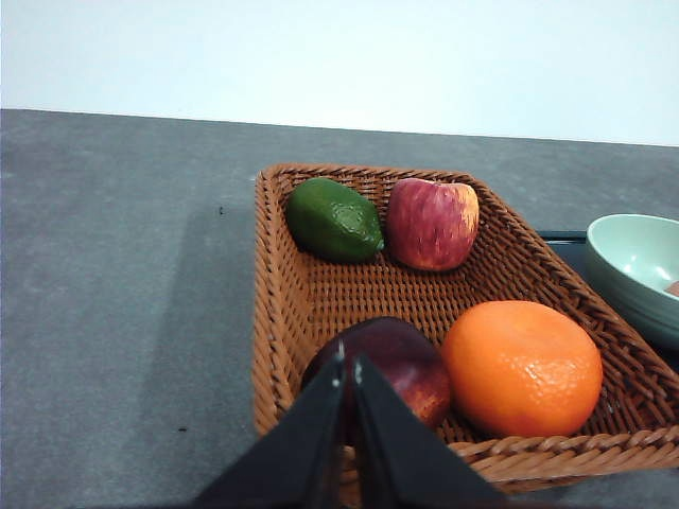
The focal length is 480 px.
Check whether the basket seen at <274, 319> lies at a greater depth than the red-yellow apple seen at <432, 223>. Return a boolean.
false
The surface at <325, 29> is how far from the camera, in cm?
64.2
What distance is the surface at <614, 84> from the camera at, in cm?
76.1
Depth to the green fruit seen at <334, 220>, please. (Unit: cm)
34.9
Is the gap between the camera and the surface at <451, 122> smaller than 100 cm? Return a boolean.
true
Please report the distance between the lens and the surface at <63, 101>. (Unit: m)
0.631
